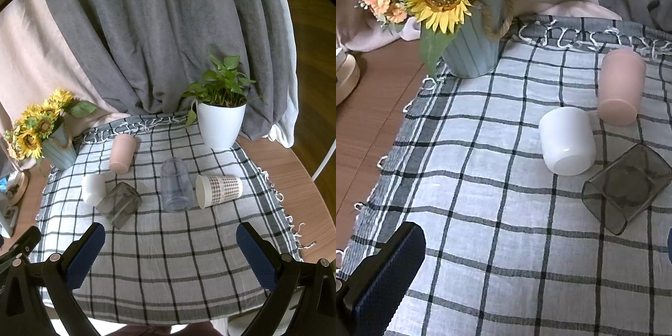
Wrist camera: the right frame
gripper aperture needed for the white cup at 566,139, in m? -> Around 0.063 m
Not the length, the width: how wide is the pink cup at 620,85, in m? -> Around 0.067 m
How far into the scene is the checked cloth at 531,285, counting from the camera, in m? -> Around 0.285 m
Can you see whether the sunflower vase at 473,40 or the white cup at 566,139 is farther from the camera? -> The sunflower vase
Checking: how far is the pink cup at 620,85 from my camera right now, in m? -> Around 0.399 m
